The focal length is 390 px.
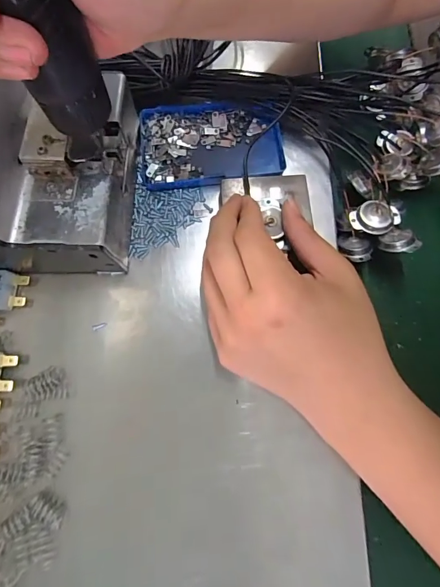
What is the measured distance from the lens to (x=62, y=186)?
0.737 ft

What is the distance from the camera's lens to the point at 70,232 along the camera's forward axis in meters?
0.224

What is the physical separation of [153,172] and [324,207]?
140 millimetres

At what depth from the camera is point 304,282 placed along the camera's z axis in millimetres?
223

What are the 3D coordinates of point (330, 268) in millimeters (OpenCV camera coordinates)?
(68, -21, 250)

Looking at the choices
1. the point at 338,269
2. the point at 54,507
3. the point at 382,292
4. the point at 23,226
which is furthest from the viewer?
the point at 382,292

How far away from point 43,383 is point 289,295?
177 mm

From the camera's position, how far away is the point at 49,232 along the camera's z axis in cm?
22.4

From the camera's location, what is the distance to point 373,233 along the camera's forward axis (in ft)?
0.976

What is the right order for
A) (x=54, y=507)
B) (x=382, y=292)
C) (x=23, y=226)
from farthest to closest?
1. (x=382, y=292)
2. (x=54, y=507)
3. (x=23, y=226)

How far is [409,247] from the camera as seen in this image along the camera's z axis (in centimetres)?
28.7

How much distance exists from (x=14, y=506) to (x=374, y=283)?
0.285m

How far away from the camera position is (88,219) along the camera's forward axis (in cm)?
22.5

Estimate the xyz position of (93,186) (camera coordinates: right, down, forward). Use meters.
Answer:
(-0.076, -0.067, 0.226)

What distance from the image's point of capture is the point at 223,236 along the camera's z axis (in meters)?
0.243

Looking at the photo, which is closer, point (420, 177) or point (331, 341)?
point (331, 341)

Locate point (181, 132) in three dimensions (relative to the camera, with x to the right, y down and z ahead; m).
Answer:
(-0.033, -0.138, 0.308)

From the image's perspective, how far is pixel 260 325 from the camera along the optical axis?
0.736 feet

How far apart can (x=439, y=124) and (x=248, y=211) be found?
153 mm

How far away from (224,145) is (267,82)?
0.062 metres

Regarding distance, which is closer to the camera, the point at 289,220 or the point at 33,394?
the point at 289,220

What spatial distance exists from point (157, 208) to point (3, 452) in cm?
18.6
